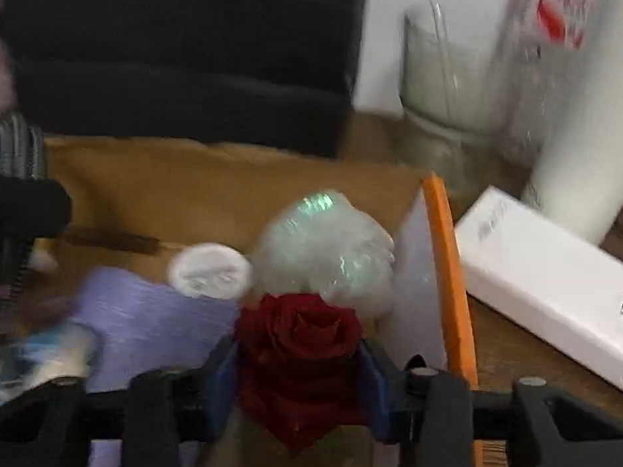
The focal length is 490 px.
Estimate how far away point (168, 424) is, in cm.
7.3
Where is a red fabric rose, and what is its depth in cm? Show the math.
Position in the image: (299, 341)
Opposite edges: (297, 293), (301, 450)
Size in pixels = sqrt((301 - 297)**2 + (450 - 293)**2) = 157 px
Physical size ~ 4.3 cm
Depth = focal length * physical size / size in pixels = 490 * 4.3 / 157 = 13.4 cm
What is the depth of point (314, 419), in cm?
12.0
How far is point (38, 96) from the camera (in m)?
0.323
